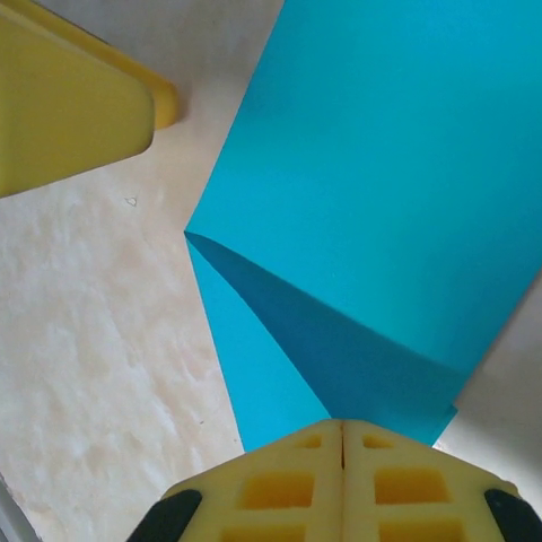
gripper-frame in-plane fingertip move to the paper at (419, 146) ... right by 2.2 centimetres / up by 5.2 centimetres
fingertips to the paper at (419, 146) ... 7.8 centimetres
